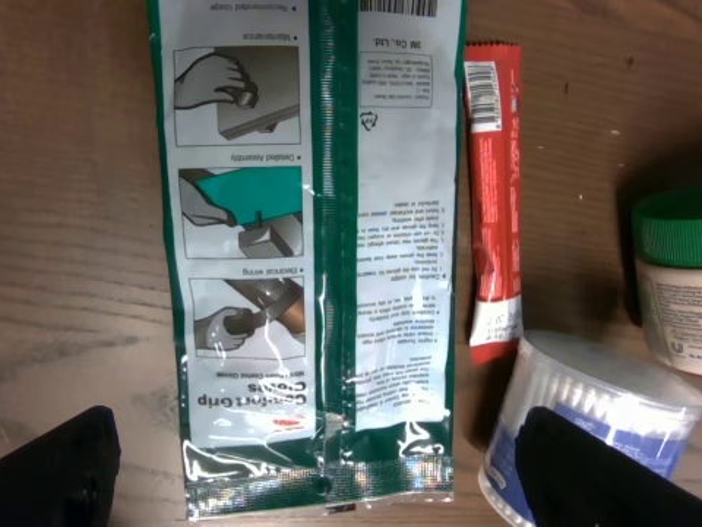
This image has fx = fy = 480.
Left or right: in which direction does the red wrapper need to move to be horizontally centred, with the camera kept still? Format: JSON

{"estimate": "left"}

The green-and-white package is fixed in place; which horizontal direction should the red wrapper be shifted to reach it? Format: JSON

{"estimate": "left"}

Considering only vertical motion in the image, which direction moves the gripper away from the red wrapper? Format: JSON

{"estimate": "down"}

